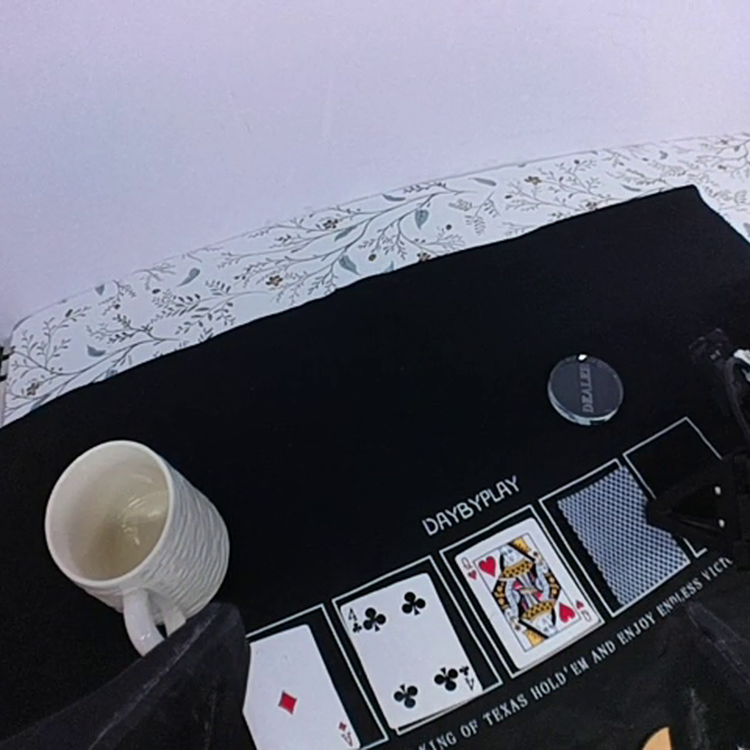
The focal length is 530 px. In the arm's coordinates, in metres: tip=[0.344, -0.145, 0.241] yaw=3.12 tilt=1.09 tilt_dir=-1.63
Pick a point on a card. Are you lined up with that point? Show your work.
Card: at (416, 664)
Going straight down, the gripper lands at: (431, 688)
Offset right in the image ≈ -0.009 m
Offset up in the image ≈ 0.015 m
Image right, in the arm's axes = (cos(yaw), sin(yaw)) = (cos(3.12), sin(3.12)) = (-1.000, 0.022)
Image up, in the arm's axes = (-sin(yaw), cos(yaw)) = (-0.022, -1.000)
Move = offset right × image right + offset up × image up = -0.009 × (-1.000, 0.022) + 0.015 × (-0.022, -1.000) = (0.009, -0.015) m
Goal = tip + move = (0.344, -0.145) + (0.009, -0.015) = (0.353, -0.160) m
Distance to move = √(0.009² + (-0.015)²) = 0.017 m
Lined up (within 0.02 m)? 0.017 < 0.02, so yes
